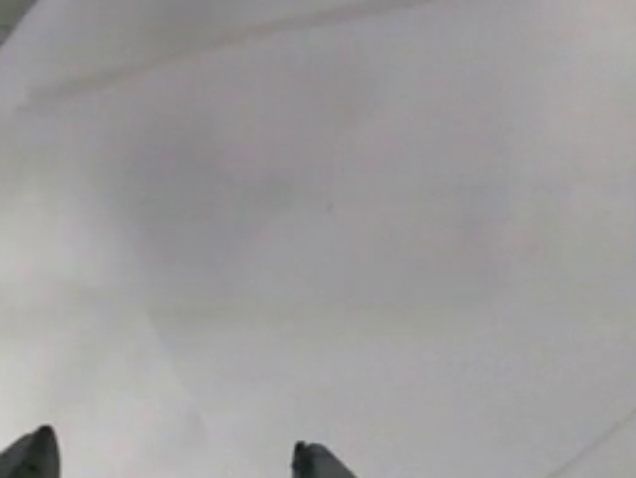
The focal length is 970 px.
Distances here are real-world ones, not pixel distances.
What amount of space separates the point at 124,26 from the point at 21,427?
0.096 meters

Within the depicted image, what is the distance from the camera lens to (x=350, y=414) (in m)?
0.229

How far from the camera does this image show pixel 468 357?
226mm

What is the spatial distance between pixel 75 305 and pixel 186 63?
0.194 feet

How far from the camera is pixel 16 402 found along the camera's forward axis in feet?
0.721

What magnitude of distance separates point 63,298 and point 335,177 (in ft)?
0.215

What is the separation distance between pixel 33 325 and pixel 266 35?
3.22 inches

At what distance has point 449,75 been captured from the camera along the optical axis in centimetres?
20.4

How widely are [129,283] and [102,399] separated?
0.031 meters

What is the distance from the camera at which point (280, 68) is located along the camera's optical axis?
0.657 feet

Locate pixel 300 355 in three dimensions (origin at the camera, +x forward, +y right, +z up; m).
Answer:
(0.222, -0.004, -0.027)

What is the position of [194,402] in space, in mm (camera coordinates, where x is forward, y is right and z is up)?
(224, -29, -38)

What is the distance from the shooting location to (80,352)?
0.217 meters

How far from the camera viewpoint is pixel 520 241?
0.218m

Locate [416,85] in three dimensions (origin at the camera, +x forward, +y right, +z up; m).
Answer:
(0.204, 0.019, 0.031)

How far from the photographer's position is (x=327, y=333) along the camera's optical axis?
221 millimetres

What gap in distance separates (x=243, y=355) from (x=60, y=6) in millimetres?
85

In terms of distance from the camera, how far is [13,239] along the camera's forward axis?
0.207 meters
